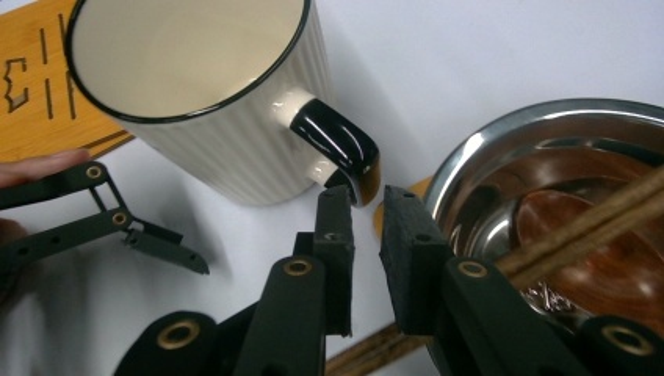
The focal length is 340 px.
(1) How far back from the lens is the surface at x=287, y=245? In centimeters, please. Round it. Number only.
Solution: 18
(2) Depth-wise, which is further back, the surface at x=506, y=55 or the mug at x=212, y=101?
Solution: surface at x=506, y=55
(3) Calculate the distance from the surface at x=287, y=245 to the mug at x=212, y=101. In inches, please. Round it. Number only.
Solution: 4
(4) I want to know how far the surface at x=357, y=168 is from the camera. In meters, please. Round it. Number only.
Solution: 0.09
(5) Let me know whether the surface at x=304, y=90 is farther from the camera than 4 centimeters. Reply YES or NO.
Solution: YES
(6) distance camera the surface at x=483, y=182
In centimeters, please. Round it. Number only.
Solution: 15
